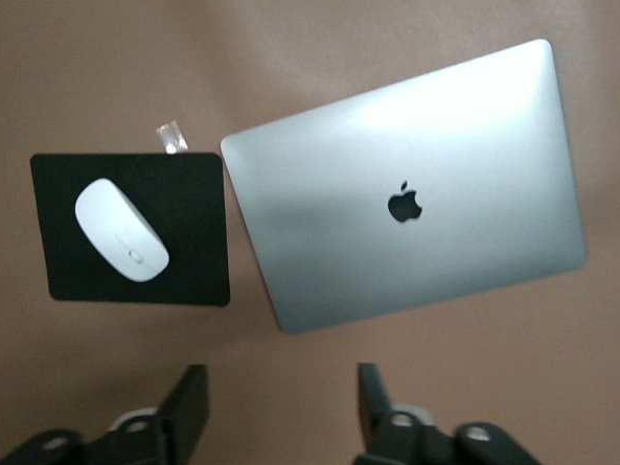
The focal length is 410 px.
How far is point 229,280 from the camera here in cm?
42.6

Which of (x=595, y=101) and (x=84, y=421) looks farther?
(x=84, y=421)

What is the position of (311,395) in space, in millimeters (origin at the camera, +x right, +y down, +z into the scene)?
(1, 180, 447)

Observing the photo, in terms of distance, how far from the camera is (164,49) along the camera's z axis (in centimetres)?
37.9

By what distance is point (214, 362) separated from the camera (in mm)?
449

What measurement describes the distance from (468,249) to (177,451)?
13.07 inches

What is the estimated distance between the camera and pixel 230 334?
1.444 feet

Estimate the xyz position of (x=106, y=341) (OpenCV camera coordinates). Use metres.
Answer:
(-0.232, 0.124, 0.458)

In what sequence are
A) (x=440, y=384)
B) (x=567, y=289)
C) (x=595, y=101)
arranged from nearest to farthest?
(x=595, y=101), (x=567, y=289), (x=440, y=384)

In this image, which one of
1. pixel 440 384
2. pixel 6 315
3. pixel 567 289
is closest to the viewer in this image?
pixel 567 289

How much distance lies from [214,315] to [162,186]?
14.6 centimetres

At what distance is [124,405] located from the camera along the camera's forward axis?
0.475m

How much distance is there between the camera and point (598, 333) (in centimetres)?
40.0

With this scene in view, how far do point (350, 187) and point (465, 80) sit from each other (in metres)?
0.138

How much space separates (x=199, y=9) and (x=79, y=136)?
0.174 meters

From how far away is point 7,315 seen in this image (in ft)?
1.517

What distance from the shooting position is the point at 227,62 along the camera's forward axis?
14.80 inches

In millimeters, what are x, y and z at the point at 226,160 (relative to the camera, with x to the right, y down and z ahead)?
(-80, -69, 389)

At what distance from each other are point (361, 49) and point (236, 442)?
0.444 metres

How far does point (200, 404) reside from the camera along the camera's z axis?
0.149 m

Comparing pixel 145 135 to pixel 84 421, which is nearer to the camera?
pixel 145 135

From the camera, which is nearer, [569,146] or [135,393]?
[569,146]

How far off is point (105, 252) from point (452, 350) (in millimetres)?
369
